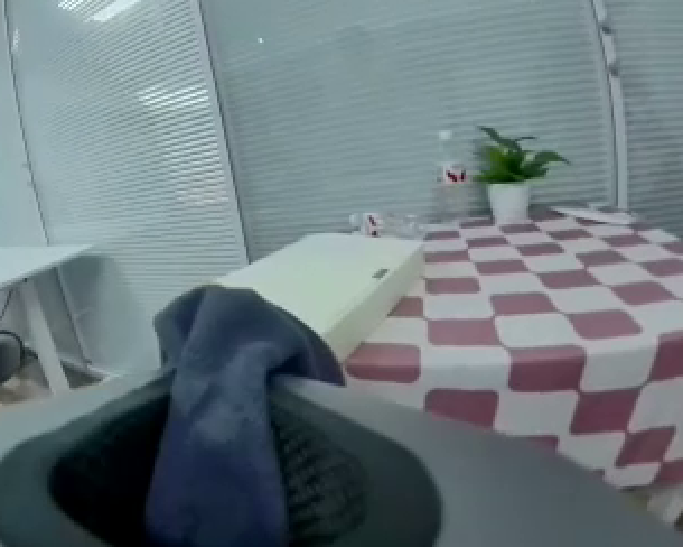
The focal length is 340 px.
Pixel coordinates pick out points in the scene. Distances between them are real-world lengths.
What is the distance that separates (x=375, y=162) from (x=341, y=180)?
105 millimetres

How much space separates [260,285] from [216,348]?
1.300 ft

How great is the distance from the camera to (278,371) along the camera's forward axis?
4.26 inches

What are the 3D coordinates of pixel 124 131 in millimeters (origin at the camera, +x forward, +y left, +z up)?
(956, 756, 501)

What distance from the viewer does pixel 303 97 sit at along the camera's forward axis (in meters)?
0.865

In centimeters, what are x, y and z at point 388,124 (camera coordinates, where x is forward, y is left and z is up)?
(86.7, -14.0, 38.3)

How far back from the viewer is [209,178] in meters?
0.990

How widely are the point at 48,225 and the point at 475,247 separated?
5.545 feet

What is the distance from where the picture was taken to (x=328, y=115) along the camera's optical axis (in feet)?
2.875

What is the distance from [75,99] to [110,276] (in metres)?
0.781

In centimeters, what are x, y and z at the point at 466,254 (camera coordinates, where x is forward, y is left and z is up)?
(68.6, -24.4, 3.2)

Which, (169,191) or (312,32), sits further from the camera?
(169,191)

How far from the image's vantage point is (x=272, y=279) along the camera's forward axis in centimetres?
51.2

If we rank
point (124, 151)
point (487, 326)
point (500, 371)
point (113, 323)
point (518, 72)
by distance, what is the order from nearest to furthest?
point (500, 371), point (487, 326), point (518, 72), point (124, 151), point (113, 323)

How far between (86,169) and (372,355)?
1.299 m

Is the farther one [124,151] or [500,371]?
[124,151]

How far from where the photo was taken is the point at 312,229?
1.014m

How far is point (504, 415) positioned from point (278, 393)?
0.398 meters

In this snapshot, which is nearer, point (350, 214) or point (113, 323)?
point (350, 214)

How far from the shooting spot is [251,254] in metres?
1.074

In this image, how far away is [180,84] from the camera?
87.4cm

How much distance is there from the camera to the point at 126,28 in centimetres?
79.9

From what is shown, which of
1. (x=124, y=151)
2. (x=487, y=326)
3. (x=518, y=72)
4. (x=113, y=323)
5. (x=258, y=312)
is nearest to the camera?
(x=258, y=312)
